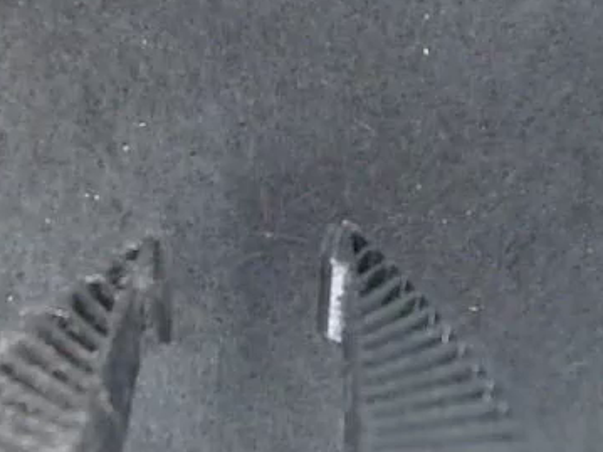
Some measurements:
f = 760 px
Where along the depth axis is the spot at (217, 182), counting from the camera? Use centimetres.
Maybe 13.9cm.
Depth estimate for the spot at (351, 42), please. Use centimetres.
Looks like 13.6cm.
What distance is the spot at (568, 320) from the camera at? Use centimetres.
About 14.8cm.
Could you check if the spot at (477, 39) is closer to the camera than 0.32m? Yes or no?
Yes.
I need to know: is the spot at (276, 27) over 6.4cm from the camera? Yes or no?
Yes.
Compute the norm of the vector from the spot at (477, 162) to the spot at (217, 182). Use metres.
Looks like 0.047m.
